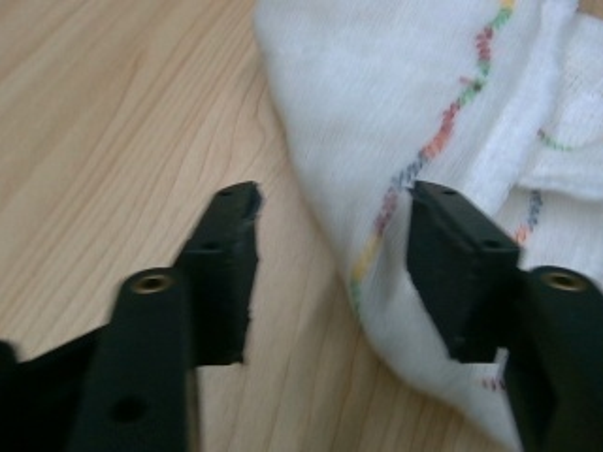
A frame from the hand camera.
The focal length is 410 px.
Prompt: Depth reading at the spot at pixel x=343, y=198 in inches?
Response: 4.9

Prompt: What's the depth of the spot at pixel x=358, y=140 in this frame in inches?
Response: 5.3

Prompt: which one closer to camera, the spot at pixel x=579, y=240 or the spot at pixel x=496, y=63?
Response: spot at pixel x=579, y=240

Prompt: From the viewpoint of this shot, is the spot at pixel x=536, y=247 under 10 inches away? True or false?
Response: True

